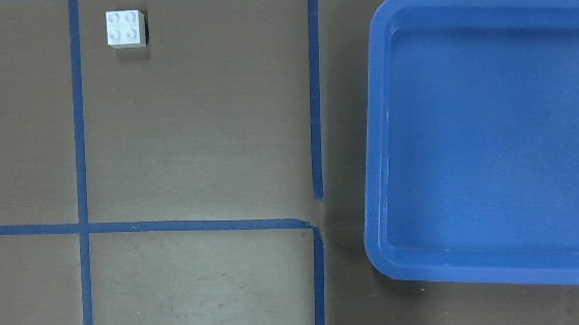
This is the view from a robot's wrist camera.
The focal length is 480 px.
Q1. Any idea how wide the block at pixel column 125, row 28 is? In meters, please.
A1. about 0.039 m

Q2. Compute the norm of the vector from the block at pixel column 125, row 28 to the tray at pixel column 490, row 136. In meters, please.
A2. about 0.370 m

